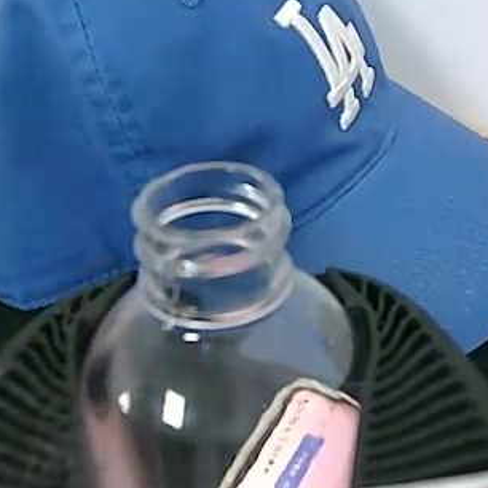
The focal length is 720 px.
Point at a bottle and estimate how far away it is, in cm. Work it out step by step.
Position in the image: (216, 366)
Edges: (85, 358), (351, 358)
Size in the image = 351 − 85 = 266 px
True size ≈ 3.9 cm
Depth = focal length × true size ÷ size in the image = 720 × 3.9 ÷ 266 = 10.6 cm
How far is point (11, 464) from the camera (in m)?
0.088
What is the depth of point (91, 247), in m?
0.230
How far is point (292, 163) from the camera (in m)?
0.243
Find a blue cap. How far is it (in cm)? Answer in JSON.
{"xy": [117, 19], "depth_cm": 20.4}
